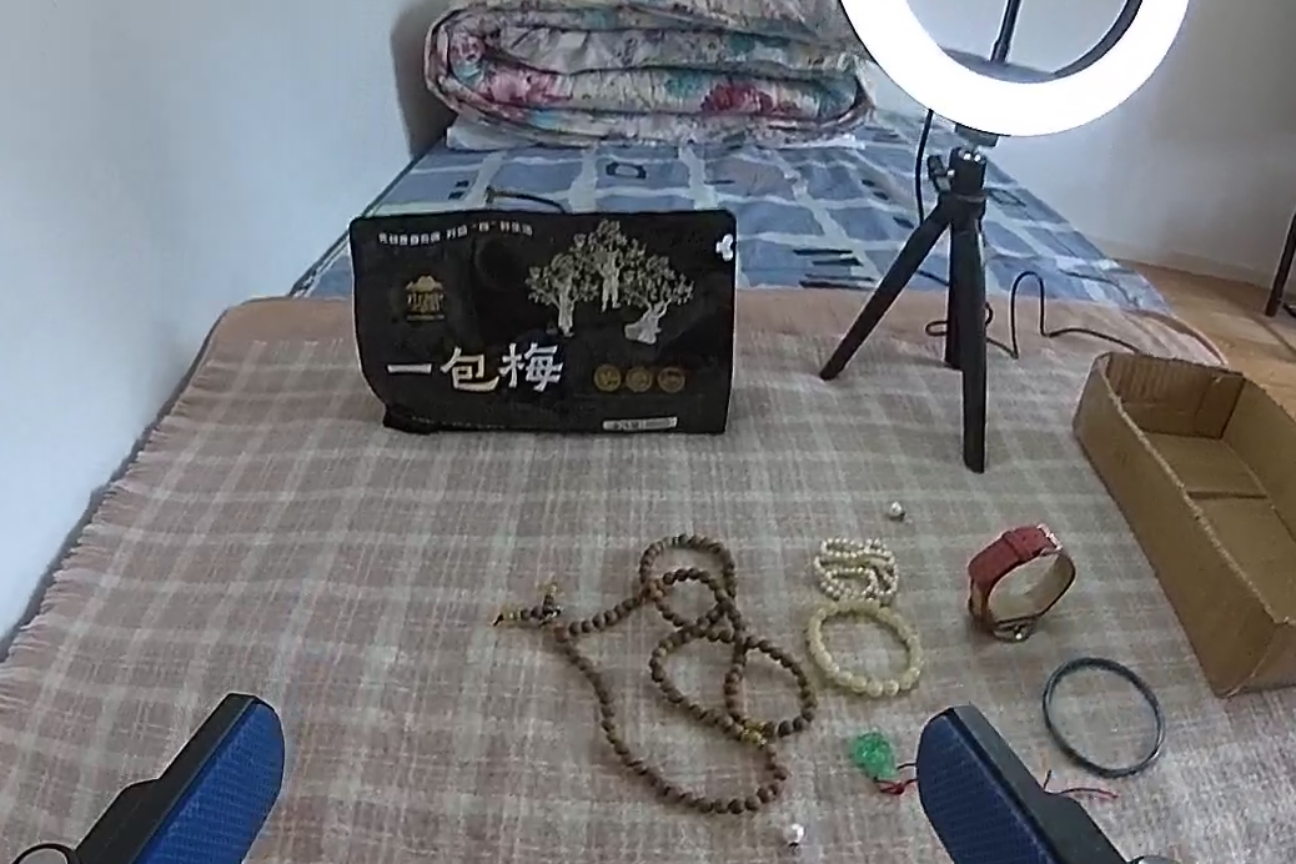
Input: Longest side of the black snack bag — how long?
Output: About 234 mm.
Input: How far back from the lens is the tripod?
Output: The tripod sits about 412 mm away.
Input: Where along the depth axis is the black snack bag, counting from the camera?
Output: About 461 mm from the camera.
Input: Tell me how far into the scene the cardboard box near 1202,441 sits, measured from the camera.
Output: I'd estimate 459 mm.
